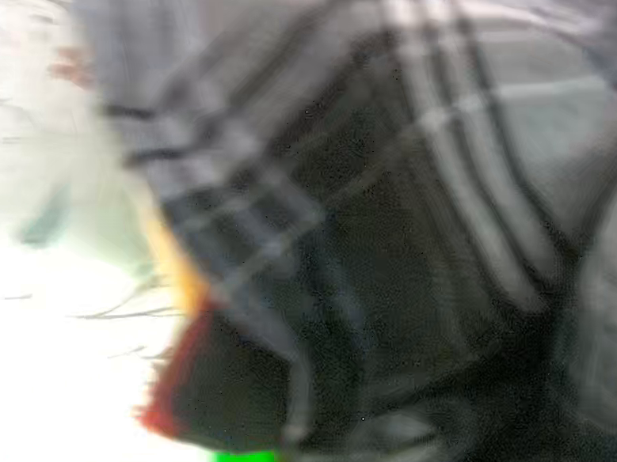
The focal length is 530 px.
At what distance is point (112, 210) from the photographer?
0.714 ft

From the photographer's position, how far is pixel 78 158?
21.4 centimetres

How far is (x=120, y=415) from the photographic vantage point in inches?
8.49

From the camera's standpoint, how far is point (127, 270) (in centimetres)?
21.9

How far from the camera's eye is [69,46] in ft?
0.705

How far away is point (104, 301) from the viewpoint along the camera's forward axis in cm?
21.5

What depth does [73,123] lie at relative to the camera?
214mm

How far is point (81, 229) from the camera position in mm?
214

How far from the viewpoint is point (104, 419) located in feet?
0.701
